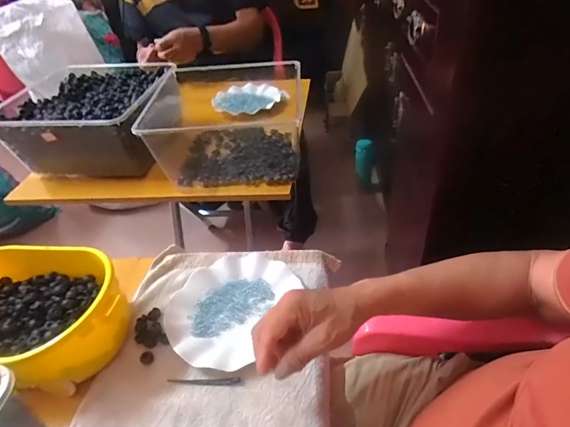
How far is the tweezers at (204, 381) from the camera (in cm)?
45.4
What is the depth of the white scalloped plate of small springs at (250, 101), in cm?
101.9
